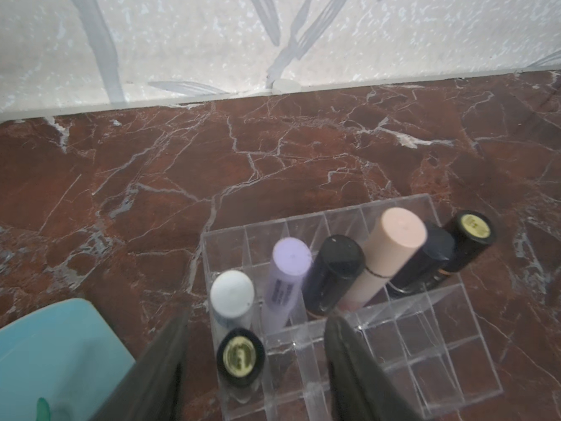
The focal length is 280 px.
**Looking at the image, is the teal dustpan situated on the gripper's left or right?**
Left.

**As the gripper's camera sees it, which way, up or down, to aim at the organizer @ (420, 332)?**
Down.

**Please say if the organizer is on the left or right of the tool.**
Right.

